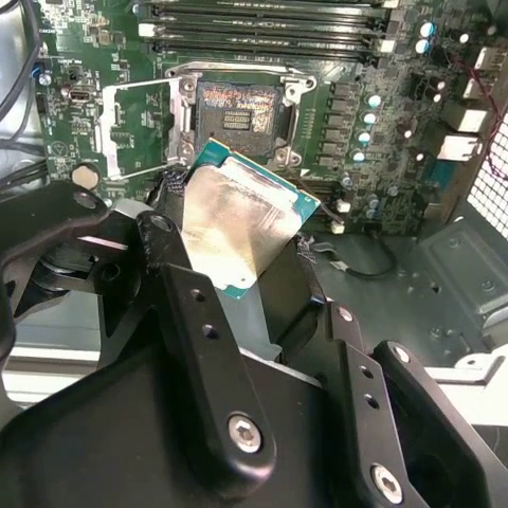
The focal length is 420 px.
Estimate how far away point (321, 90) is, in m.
0.287
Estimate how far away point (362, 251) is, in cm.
33.6
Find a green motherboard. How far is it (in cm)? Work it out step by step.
Pixel: (332, 92)
Endpoints: (40, 117), (445, 117)
Apparent size = 445 - 40 = 405 px
Actual size ≈ 28.9 cm
Depth = focal length · actual size / apparent size = 420 · 28.9 / 405 = 30.0 cm
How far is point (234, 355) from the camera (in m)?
0.076
